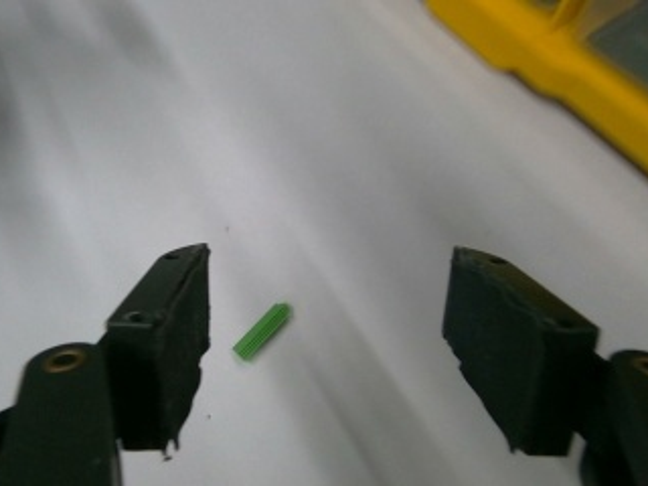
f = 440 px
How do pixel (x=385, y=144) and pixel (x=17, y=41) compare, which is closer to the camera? Pixel (x=385, y=144).
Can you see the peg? Yes.
